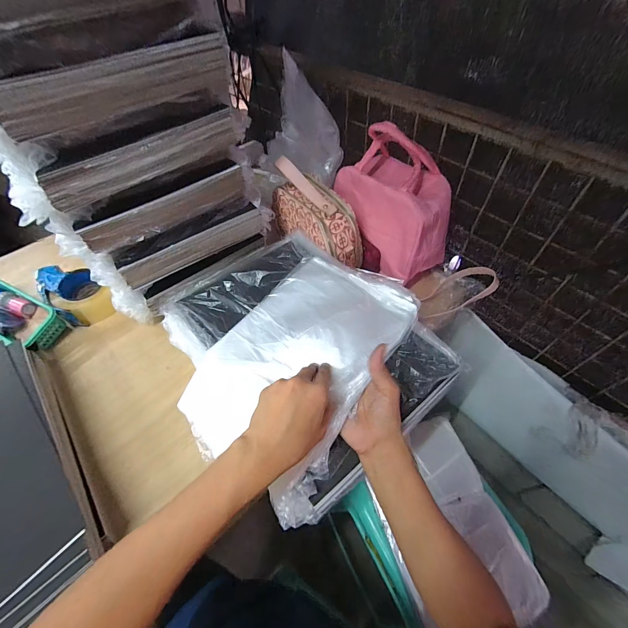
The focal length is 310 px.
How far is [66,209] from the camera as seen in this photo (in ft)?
1.30

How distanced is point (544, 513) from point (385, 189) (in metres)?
1.05

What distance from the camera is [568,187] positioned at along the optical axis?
46.7cm

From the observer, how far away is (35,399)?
461mm

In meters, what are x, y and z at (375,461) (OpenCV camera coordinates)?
(0.067, 0.161, 0.333)

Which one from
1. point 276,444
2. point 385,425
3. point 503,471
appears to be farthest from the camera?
point 503,471

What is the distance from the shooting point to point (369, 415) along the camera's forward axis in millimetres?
340

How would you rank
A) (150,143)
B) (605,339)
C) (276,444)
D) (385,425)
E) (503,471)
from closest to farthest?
(276,444) → (385,425) → (150,143) → (605,339) → (503,471)

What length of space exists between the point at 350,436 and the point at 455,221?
50.4cm

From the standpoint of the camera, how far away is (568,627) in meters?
1.03

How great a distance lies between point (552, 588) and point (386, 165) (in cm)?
142.9

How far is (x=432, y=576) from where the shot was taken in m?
0.31

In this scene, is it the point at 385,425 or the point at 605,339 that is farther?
the point at 605,339

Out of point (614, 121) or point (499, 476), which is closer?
point (614, 121)

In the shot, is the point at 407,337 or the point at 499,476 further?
the point at 499,476

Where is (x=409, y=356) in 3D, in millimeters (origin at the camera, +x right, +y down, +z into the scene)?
(132, 59, 425)

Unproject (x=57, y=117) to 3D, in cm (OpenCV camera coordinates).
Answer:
(-28.2, -21.6, 33.6)

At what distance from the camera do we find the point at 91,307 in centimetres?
62.2

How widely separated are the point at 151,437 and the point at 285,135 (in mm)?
671

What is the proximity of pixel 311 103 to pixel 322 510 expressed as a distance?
0.72 meters

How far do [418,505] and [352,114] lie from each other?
0.69 meters

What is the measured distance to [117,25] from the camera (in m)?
0.33

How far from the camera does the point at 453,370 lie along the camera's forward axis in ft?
1.33
